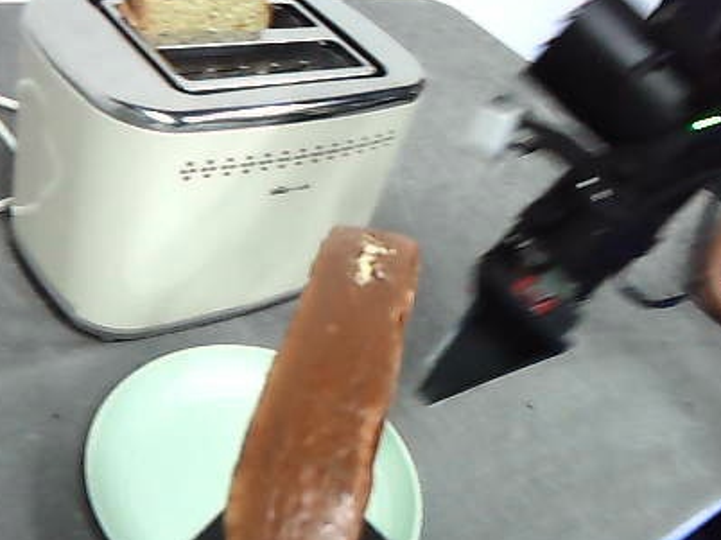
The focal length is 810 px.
Estimate the true distance between the plate seen at (169, 429) and the toaster seen at (189, 169). (in m) Reply in plain English. About 0.158 m.
Any idea how wide the toaster is? (in m) Reply in plain English. Close to 0.247 m.
Give me the range from the camera to the toaster. (in m) Reply in plain English. Looks like 0.450 m.
